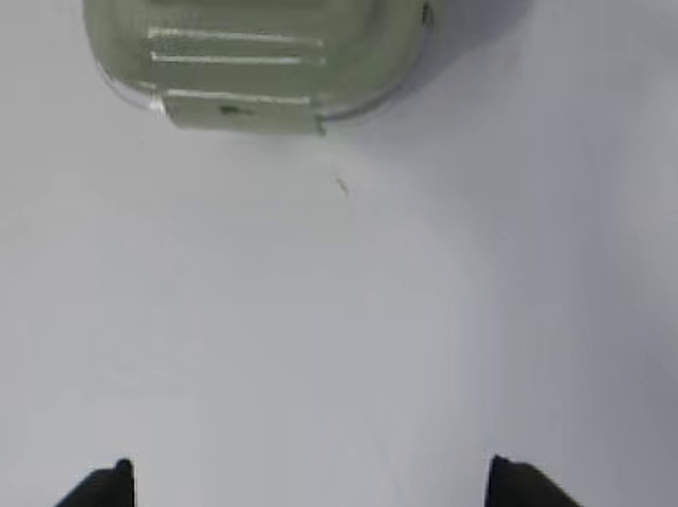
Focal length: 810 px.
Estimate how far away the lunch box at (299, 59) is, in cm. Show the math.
True size ≈ 9.4 cm
Edge pixels: (95, 59), (420, 59)
Apparent size = 420 - 95 = 325 px
Distance = focal length * true size / apparent size = 810 * 9.4 / 325 = 23.4 cm
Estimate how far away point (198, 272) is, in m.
0.288
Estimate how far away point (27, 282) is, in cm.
30.2
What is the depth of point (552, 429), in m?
0.261
